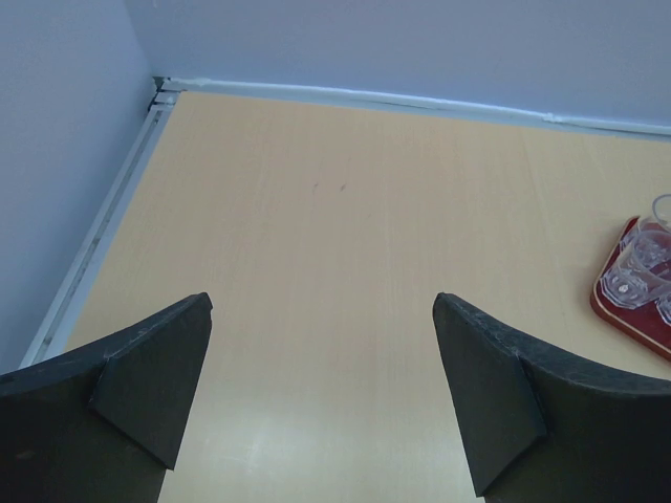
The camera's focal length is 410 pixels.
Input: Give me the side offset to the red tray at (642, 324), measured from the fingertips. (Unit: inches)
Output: 12.9 in right
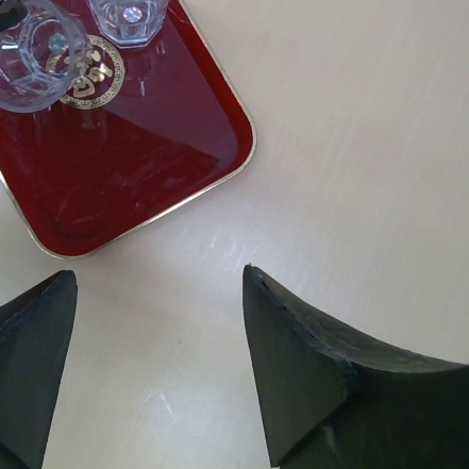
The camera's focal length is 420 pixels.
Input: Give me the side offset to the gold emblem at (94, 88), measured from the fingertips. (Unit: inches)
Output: 2.0 in left
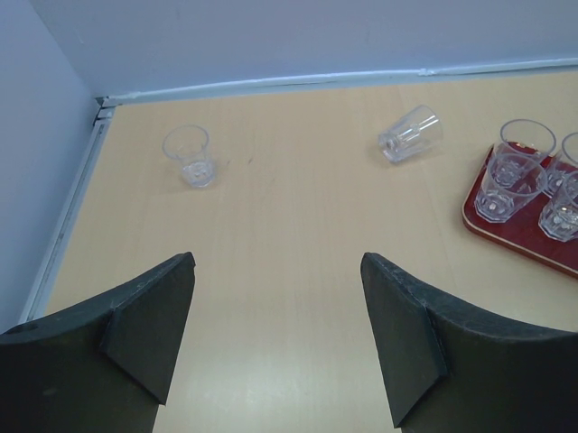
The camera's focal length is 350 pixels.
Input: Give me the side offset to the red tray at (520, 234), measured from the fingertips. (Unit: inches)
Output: 11.5 in right
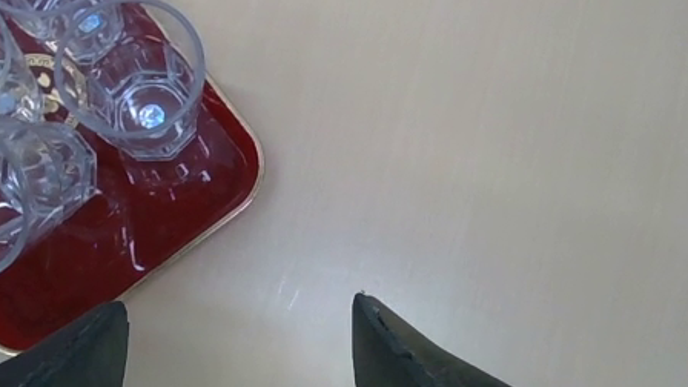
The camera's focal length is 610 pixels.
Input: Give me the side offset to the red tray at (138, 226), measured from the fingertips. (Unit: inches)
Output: 2.2 in left
